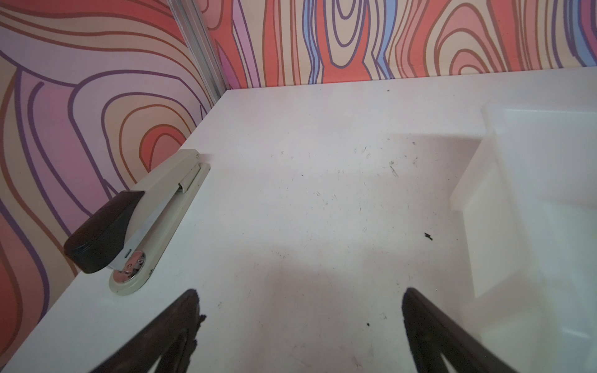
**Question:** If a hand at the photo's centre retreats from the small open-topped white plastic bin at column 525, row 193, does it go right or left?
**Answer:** Left.

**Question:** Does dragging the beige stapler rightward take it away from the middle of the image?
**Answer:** No.

